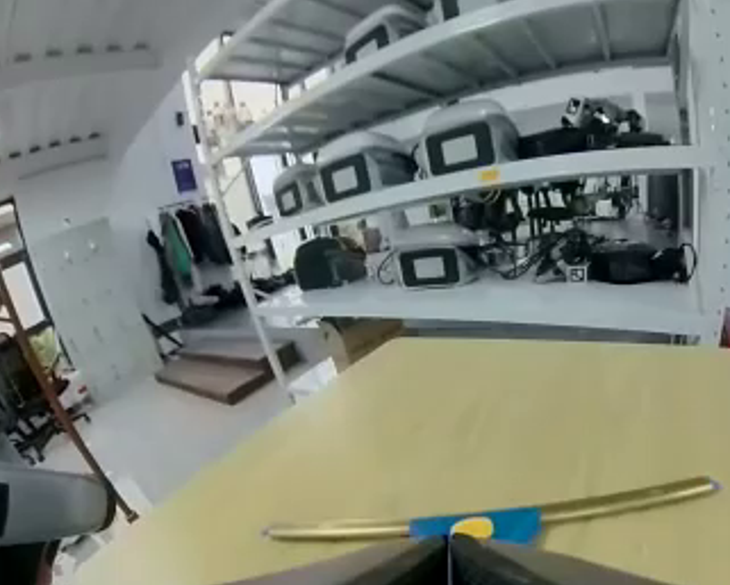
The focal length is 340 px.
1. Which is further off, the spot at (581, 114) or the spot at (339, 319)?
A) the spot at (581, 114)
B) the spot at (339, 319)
B) the spot at (339, 319)
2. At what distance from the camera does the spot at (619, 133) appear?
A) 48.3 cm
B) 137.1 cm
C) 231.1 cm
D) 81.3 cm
D) 81.3 cm
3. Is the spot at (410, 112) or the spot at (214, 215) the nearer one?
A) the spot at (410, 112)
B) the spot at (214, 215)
A) the spot at (410, 112)
